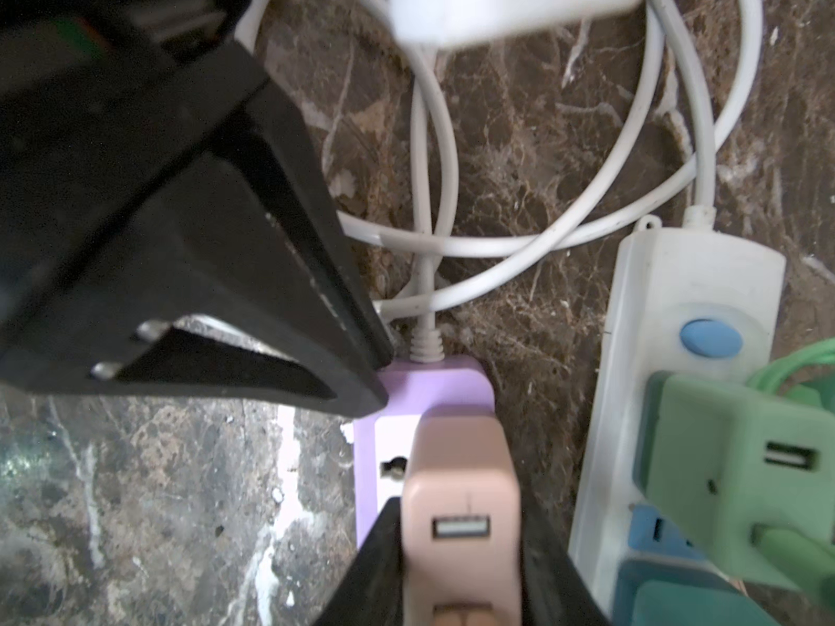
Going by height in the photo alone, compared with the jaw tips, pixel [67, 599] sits lower.
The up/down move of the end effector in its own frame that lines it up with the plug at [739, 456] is 0.022 meters up.
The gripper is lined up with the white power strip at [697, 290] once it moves 0.086 meters right and 0.037 meters up.
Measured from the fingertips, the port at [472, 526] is 0.022 meters away.
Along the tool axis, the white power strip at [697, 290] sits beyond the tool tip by 0.053 meters.
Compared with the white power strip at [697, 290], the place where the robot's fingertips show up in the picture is lower.
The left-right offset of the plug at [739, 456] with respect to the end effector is 0.066 meters right.
